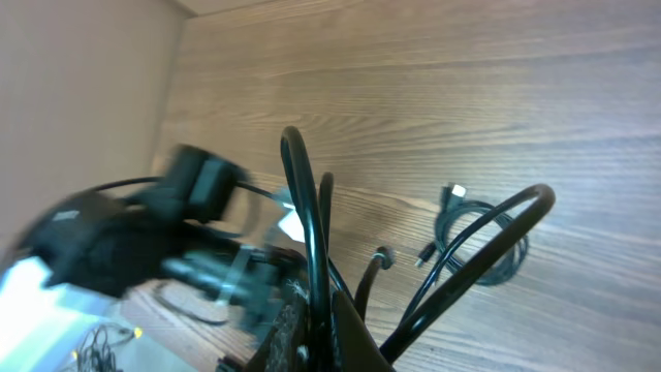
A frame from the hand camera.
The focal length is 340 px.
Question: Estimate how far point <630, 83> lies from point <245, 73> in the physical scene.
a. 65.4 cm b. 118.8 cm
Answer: a.

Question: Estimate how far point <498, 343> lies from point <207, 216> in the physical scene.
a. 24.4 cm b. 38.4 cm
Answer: b.

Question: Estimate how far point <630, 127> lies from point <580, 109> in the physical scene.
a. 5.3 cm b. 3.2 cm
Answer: a.

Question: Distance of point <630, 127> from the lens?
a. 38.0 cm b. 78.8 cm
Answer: a.

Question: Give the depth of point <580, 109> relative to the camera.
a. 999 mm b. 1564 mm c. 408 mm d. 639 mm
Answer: c.

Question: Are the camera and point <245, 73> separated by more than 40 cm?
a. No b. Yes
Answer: b.

